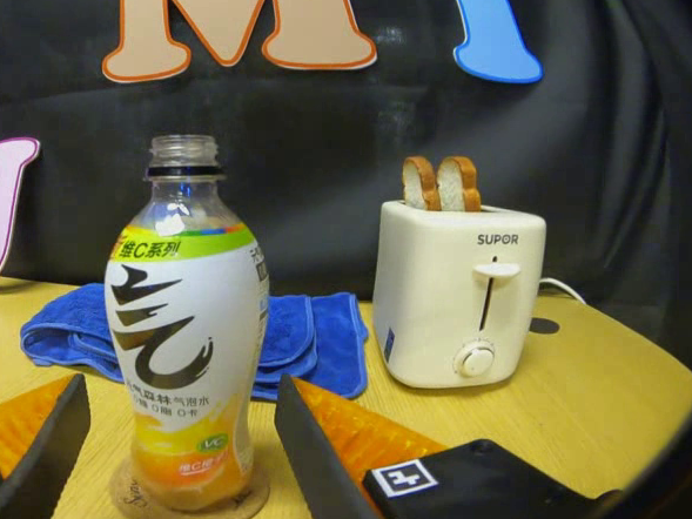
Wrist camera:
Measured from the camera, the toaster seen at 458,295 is 277 mm away.
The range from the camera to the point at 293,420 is 132 mm.
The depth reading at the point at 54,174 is 396 mm.
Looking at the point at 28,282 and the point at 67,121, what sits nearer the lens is the point at 67,121.
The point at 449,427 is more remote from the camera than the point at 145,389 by 165 mm.
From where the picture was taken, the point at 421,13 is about 443 mm away.
